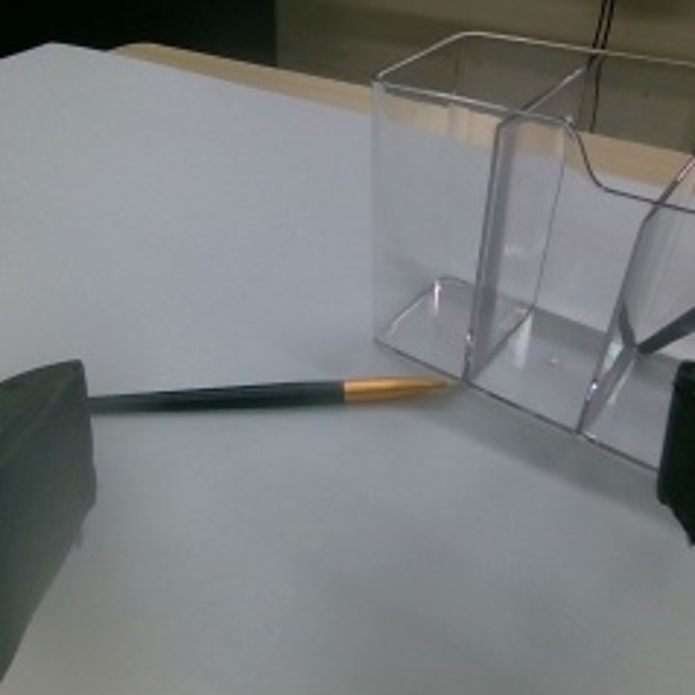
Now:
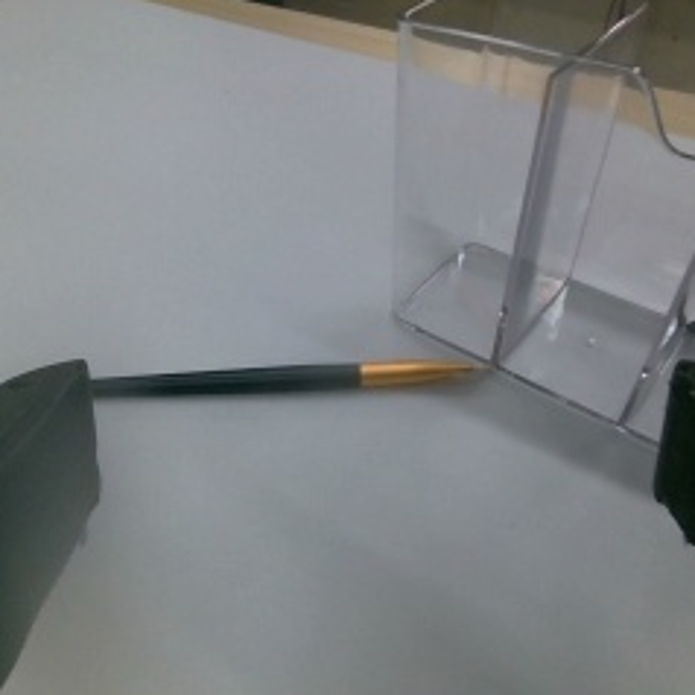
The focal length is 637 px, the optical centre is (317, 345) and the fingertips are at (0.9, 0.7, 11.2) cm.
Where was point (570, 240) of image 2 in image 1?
[533, 272]
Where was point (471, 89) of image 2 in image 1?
[441, 139]
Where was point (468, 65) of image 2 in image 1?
[438, 119]
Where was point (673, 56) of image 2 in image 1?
[644, 111]
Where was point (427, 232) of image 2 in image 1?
[404, 266]
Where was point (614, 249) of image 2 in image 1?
[566, 277]
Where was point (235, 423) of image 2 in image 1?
[226, 435]
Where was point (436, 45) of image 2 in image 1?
[407, 101]
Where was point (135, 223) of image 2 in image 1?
[135, 259]
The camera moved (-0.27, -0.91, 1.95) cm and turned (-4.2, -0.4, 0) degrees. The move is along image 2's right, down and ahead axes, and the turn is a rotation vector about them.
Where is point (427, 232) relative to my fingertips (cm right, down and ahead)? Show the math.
Same point in image 1: (404, 266)
Lens distortion: small, but the shift is too small to rely on once the turn is undone
Estimated depth ≈ 19.0 cm
Right of the camera = (x − centre x) × depth ÷ focal length = (427 − 317) × 19.0 ÷ 637 = 3.3 cm
Down from the camera = (y − centre y) × depth ÷ focal length = (232 − 345) × 19.0 ÷ 637 = -3.4 cm
Offset = (right, down, depth) − fingertips = (3.3, -3.4, 19.0) − (0.9, 0.7, 11.2) = (2.4, -4.1, 7.8) cm
Is that point where the fingertips would close? no
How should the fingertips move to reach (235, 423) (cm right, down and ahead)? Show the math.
Same point in image 1: (226, 435)
Lens distortion: small
Corrected for the turn = (226, 435) rotated by (4.2, 0.4, 0) degrees = (231, 388)
Disparity in y = 388 − 423 = -35 px
Pixels from centre = 388 − 345 = 43 px
Depth = (focal length × move down − pixels from centre × move ahead) ÷ disparity = (637 × (-0.91) − 43 × 1.95) ÷ (-35) = (-579.67 − 83.85) ÷ (-35) = -663.52 ÷ (-35) = 19.0 cm
Right of the camera = (x − centre x) × depth ÷ focal length = (235 − 317) × 19.0 ÷ 637 = -2.4 cm
Down from the camera = (y − centre y) × depth ÷ focal length = (423 − 345) × 19.0 ÷ 637 = 2.3 cm
Offset = (right, down, depth) − fingertips = (-2.4, 2.3, 19.0) − (0.9, 0.7, 11.2) = (-3.3, 1.6, 7.8) cm
Is that point where the fingertips would close? no
